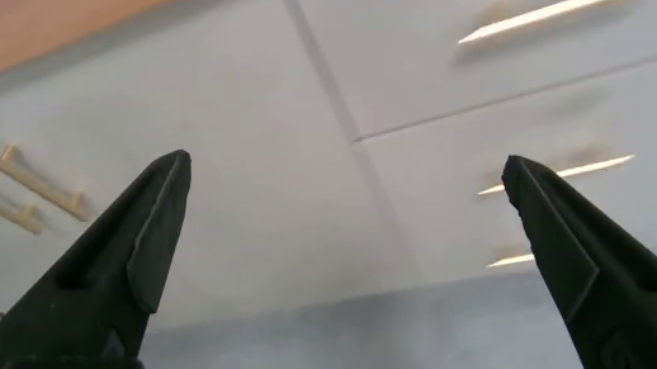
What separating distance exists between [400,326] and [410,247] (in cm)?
33.3

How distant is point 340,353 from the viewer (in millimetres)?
881

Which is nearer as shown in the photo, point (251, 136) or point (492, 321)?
point (251, 136)

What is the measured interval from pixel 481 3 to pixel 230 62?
207mm

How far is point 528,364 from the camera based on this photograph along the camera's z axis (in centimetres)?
75.3

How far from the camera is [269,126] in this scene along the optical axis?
40.6 centimetres

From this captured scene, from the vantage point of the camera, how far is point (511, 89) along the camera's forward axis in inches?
15.42

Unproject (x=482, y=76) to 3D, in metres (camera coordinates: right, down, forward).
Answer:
(0.140, -0.098, 0.377)

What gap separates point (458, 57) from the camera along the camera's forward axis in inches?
14.15

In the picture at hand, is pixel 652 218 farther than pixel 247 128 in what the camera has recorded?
Yes

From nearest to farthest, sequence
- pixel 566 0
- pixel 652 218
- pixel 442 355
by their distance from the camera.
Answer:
1. pixel 566 0
2. pixel 652 218
3. pixel 442 355

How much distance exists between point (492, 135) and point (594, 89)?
0.325ft

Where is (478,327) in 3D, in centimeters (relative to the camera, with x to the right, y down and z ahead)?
(29.2, 27.9, 81.8)

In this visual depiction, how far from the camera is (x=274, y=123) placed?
40.4cm

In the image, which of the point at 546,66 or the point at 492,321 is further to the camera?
the point at 492,321

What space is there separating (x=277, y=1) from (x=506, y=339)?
2.439ft

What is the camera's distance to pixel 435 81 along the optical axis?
1.244ft

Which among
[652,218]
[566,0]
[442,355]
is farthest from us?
[442,355]

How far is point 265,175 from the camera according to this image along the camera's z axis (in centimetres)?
46.7

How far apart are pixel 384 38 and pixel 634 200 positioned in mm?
432

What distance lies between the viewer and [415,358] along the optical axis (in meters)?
0.824

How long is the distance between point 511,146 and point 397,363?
1.807 ft

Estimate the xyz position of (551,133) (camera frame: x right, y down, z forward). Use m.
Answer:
(0.235, -0.054, 0.440)
